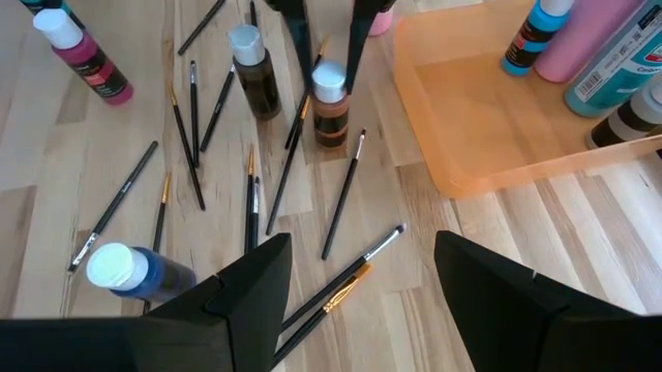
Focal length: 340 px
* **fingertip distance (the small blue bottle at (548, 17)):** 33.5 centimetres.
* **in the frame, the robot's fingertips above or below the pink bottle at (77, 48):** Below.
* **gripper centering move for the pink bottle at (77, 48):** 24.9 centimetres to the left; 6.8 centimetres up.
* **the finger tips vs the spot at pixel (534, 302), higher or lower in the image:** Higher.
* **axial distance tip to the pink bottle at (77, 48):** 23.1 centimetres.
